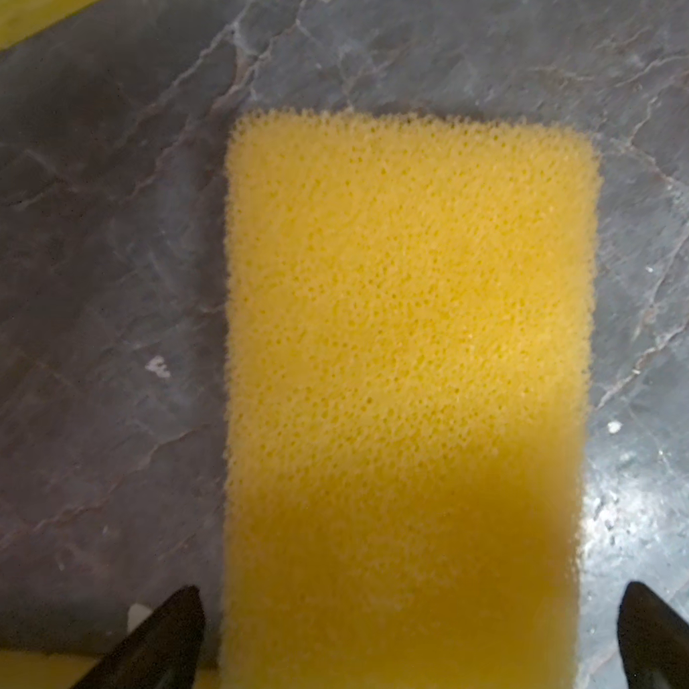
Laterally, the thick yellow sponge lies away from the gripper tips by 1cm to the right.
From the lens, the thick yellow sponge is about 9cm away.
